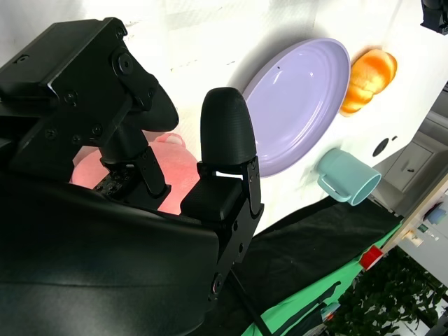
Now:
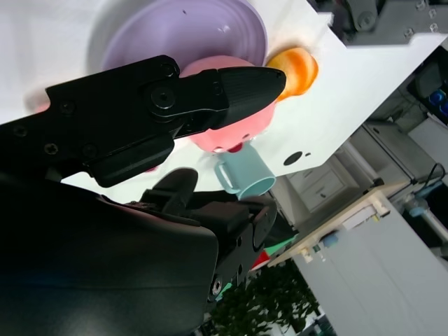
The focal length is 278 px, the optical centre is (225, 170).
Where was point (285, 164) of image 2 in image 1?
[374, 155]
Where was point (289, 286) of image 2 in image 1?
[402, 276]
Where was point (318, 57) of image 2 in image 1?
[391, 49]
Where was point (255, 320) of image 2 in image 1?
[377, 321]
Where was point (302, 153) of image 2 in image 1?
[388, 139]
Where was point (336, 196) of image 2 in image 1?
[426, 167]
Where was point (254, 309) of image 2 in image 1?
[371, 310]
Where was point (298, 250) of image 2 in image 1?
[402, 235]
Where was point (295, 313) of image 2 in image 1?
[420, 306]
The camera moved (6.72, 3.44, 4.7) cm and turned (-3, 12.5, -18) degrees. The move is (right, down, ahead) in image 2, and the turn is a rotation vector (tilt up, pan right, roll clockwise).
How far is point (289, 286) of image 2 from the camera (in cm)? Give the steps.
In image 1: (402, 276)
Lens distortion: small
Without the rotation = (402, 276) rotated by (3, -12.5, 18) degrees = (291, 286)
Disparity in x = 291 - 289 = 2 px, too small to triangulate
Estimated depth ≈ 479.4 cm
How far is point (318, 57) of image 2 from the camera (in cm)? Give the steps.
In image 1: (391, 49)
Lens distortion: small
Without the rotation = (391, 49) rotated by (3, -12.5, 18) degrees = (348, 89)
Disparity in y = 89 - 57 = 32 px
Pixels from centre = 89 - 170 = -81 px
Depth = (focal length × move down - pixels from centre × move ahead) / disparity = (278 × 3.44 - (-81) × 4.7) / 32 = (956.32 - (-380.7)) / 32 = 1337.02 / 32 = 41.8 cm
